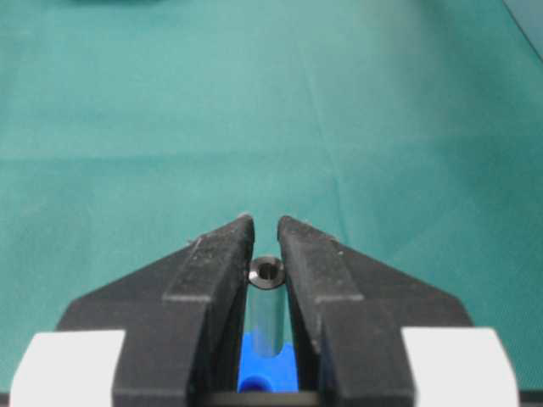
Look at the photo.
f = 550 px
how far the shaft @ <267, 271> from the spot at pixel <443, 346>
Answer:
Approximately 0.091 m.
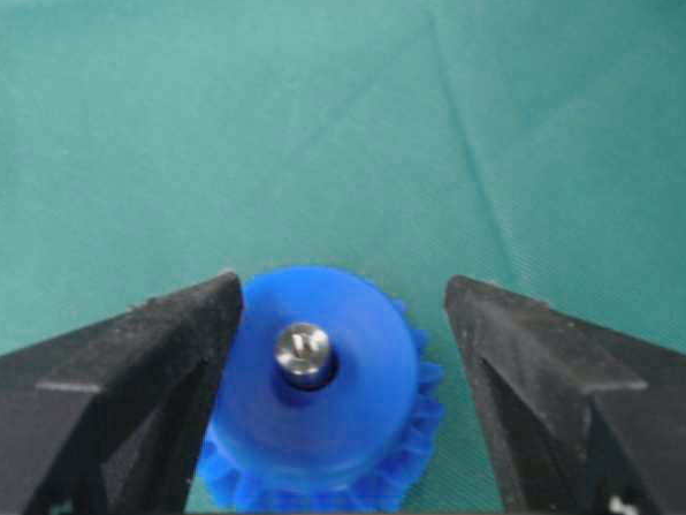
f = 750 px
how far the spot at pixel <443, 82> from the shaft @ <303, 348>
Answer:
Approximately 0.144 m.
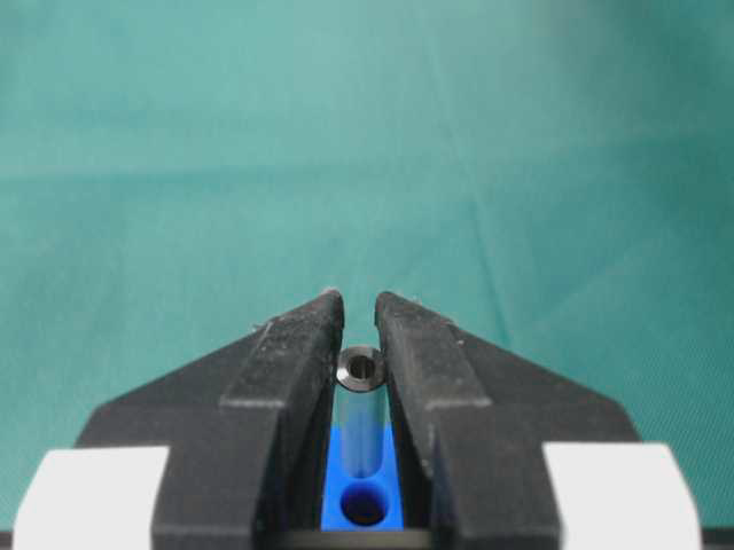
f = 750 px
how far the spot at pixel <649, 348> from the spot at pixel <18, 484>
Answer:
Approximately 0.241 m.
